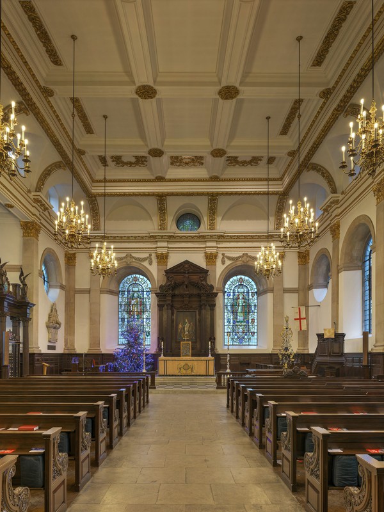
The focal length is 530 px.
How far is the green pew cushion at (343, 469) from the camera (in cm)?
486.7
